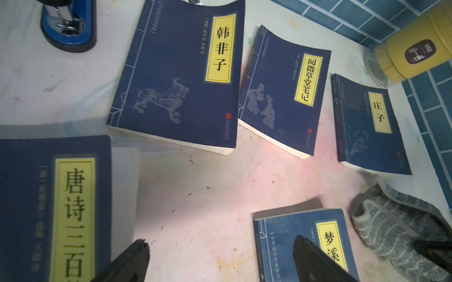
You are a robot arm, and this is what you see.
Considering the grey cloth @ (x=393, y=218) and the cover @ (x=281, y=97), the object closer to the gripper's fingertips is the cover.
If the robot picked up the grey cloth @ (x=393, y=218), it would carry it to the larger book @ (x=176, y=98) by moving it to the left in the frame.
In image terms, the vertical direction the grey cloth @ (x=393, y=218) must move to reach the larger book is up.
